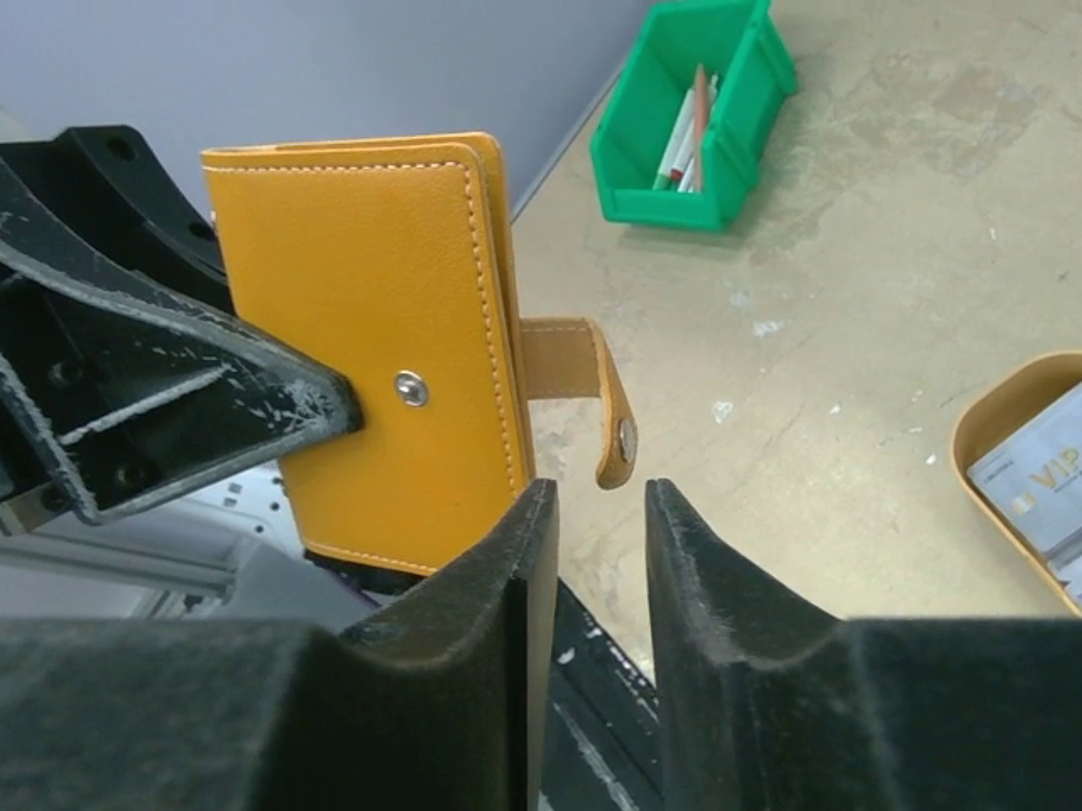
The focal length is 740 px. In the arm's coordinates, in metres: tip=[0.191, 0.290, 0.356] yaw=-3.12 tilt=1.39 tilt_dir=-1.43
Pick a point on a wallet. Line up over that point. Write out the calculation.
Wallet: pixel (364, 223)
Going straight down, the gripper lands at: (942, 669)
Gap right in the picture ≈ -0.028 m
Gap up in the picture ≈ 0.050 m
Picture right, in the arm's axes = (cos(yaw), sin(yaw)) = (cos(-3.12), sin(-3.12)) = (-1.000, -0.022)
Picture up, in the arm's axes = (-sin(yaw), cos(yaw)) = (0.022, -1.000)
Move = gap right * picture right + gap up * picture up = -0.028 * (-1.000, -0.022) + 0.050 * (0.022, -1.000) = (0.029, -0.049) m
Goal = tip + move = (0.191, 0.290) + (0.029, -0.049) = (0.220, 0.241) m
Length of the move = sqrt(0.029^2 + (-0.049)^2) = 0.057 m
Lined up to begin with (within 0.02 m)? 0.057 >= 0.02, so no
